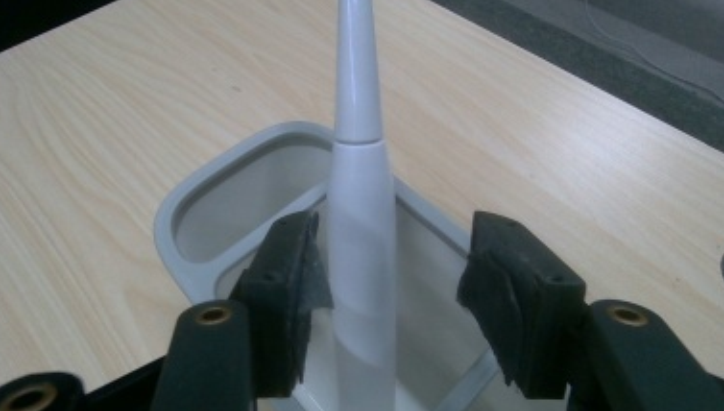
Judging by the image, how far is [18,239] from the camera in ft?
0.84

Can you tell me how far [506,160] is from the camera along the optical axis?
293 mm

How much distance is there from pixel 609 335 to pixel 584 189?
0.25 meters

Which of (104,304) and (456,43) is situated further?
(456,43)

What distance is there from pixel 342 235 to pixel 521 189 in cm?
19.5

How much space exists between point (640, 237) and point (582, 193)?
0.04 metres

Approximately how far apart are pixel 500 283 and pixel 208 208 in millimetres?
110

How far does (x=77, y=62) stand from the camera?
349 millimetres

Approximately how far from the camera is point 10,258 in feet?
0.82

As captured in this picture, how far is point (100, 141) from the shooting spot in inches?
11.82

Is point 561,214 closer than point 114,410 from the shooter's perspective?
No

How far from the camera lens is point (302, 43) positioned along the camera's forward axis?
1.183 ft

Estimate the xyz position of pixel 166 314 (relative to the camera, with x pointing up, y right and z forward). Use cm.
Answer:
(-6.2, -11.1, 23.3)

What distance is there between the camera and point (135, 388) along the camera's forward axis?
6.3cm

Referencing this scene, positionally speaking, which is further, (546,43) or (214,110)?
(546,43)

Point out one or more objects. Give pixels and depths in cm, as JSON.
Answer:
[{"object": "white wand", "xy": [362, 223], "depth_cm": 12.3}]

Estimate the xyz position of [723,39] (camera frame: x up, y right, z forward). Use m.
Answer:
(0.507, 1.102, 1.299)

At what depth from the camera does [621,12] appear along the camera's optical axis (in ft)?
4.49
